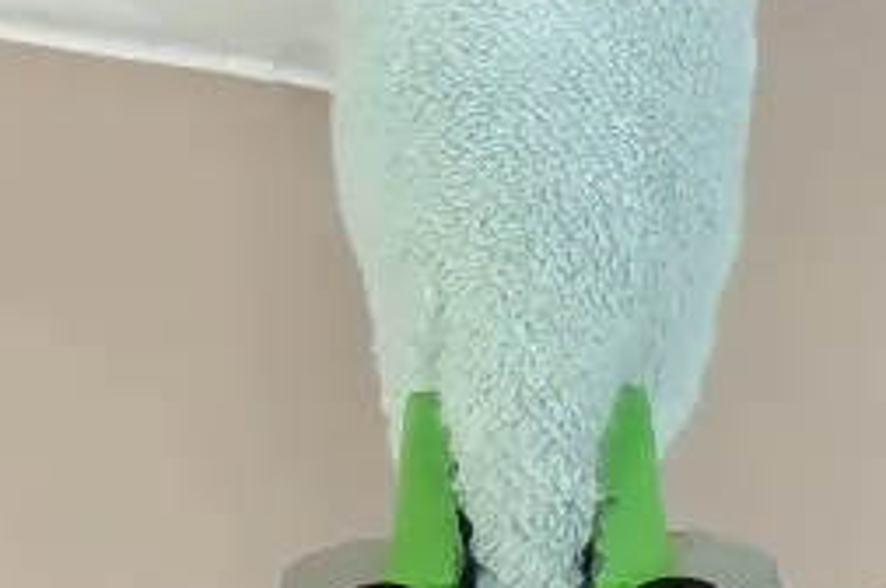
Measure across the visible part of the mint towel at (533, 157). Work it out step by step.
Actual size ≈ 5.3 cm
Edge pixels: (338, 145), (740, 170)
Size in the image = √((740 − 338)² + (170 − 145)²) = 403 px
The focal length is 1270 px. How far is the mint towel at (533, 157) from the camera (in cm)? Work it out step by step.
Distance from the camera = focal length × actual size ÷ size in the image = 1270 × 5.3 ÷ 403 = 16.7 cm
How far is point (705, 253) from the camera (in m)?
0.162
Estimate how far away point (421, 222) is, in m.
0.149
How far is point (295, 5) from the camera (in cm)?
42.8
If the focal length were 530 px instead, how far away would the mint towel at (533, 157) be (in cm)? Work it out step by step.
Distance from the camera = focal length × actual size ÷ size in the image = 530 × 5.3 ÷ 403 = 7.0 cm
